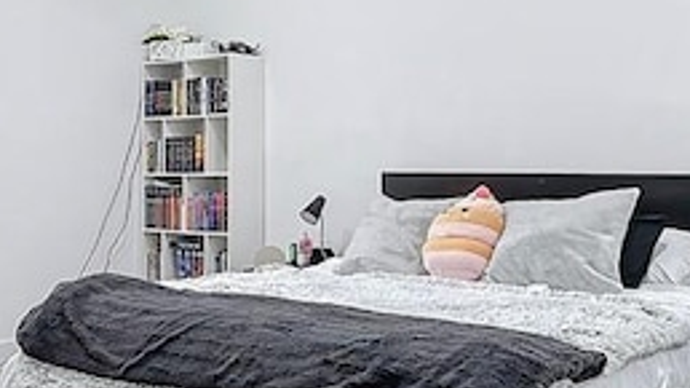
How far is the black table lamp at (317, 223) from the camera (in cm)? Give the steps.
Endpoints: (312, 198), (319, 263)
Real span ~ 36.4 cm
Apparent span = sqrt((319 - 312)**2 + (263 - 198)**2) = 65 px
Focal length ~ 990 px
Distance from the camera = focal length * real span / apparent span = 990 * 36.4 / 65 = 554.4 cm
